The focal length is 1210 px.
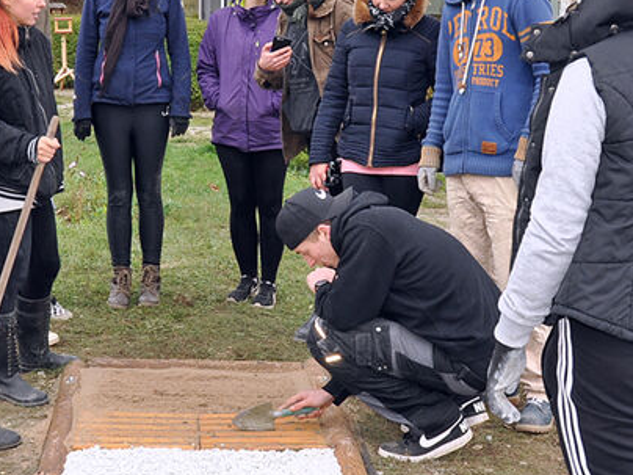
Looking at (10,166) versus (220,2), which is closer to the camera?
(10,166)

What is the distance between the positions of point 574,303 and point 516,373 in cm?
42

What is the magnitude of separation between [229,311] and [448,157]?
2153 mm

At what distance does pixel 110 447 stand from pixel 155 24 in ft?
9.25

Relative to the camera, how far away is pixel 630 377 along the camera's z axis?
2.68 metres

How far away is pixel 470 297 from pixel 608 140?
229 cm

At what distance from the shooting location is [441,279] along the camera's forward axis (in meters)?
4.88

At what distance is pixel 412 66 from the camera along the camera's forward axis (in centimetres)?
599

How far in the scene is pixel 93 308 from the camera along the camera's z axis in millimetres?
7162

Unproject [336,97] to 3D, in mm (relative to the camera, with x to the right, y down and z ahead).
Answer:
(95, -710, 6254)

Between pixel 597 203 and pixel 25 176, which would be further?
pixel 25 176

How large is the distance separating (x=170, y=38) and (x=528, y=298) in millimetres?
4429

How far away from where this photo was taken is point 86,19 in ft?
22.0

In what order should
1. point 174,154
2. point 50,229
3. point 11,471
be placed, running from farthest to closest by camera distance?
point 174,154
point 50,229
point 11,471

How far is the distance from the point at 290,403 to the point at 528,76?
1724mm

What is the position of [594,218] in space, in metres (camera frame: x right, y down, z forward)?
(0.60, -0.04, 2.70)

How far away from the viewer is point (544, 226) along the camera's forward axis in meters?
2.70

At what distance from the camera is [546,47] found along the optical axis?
285cm

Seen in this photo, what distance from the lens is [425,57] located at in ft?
19.7

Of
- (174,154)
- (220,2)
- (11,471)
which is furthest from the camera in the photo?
(220,2)

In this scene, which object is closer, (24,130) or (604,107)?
(604,107)

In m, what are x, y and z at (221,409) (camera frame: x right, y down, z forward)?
(-0.43, 0.78, 5.45)

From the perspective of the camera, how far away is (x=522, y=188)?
9.52 ft
